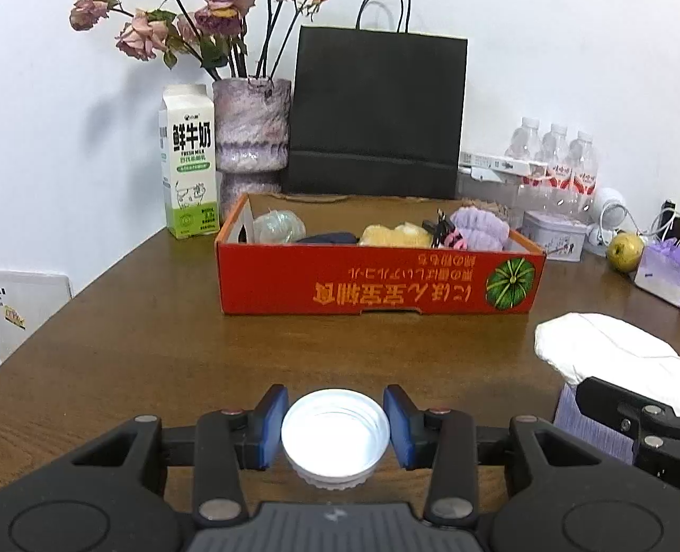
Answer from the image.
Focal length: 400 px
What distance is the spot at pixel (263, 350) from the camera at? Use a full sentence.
The picture puts the spot at pixel (263, 350) at a depth of 312 mm.
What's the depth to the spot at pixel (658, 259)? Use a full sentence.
The picture puts the spot at pixel (658, 259) at a depth of 462 mm.
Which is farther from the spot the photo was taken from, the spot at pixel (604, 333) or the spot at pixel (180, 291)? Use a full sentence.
Depth comparison of the spot at pixel (604, 333) and the spot at pixel (180, 291): the farther is the spot at pixel (180, 291).
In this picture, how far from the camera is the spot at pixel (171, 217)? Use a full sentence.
The picture puts the spot at pixel (171, 217) at a depth of 557 mm.
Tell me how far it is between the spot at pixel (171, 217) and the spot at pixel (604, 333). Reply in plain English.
Straight-line distance, the spot at pixel (171, 217) to the spot at pixel (604, 333): 563 mm.
